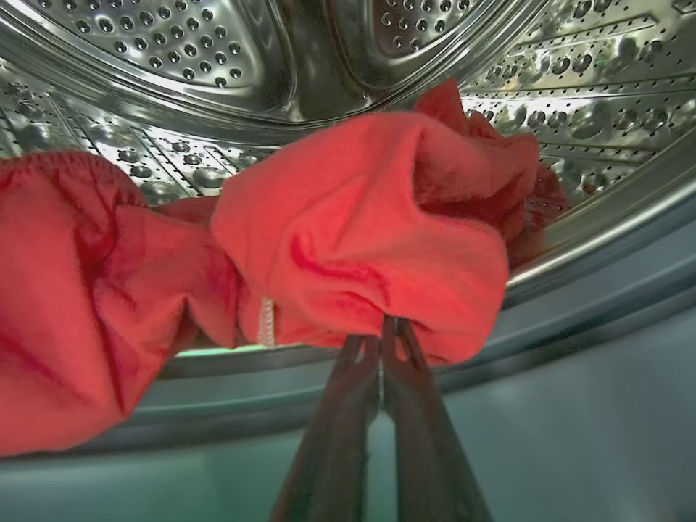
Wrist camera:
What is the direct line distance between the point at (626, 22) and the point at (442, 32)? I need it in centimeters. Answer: 13.8 cm.
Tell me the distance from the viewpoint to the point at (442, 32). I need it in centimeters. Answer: 28.9 cm.
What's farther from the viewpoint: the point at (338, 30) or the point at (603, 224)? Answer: The point at (338, 30).
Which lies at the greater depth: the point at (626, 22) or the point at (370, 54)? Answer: The point at (370, 54).
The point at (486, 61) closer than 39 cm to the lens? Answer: Yes.
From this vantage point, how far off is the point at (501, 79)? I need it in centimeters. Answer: 27.2 cm.
